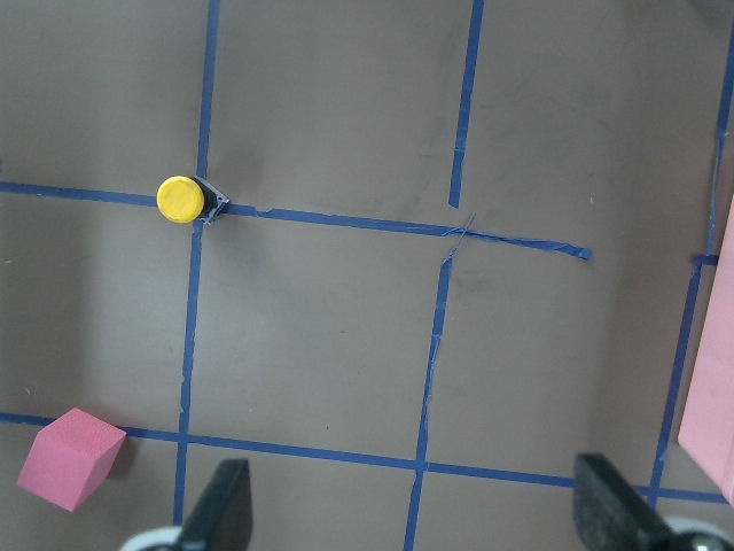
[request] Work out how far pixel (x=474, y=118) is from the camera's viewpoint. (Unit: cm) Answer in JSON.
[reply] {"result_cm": 49}
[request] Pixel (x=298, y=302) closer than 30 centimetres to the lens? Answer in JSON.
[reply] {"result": false}
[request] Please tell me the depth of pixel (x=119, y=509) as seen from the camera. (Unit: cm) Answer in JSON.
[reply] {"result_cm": 56}
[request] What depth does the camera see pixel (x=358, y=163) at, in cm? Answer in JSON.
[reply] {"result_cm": 50}
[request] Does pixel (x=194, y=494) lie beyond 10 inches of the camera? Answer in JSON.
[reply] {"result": true}
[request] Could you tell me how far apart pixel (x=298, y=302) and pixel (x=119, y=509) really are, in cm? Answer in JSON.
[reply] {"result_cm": 29}
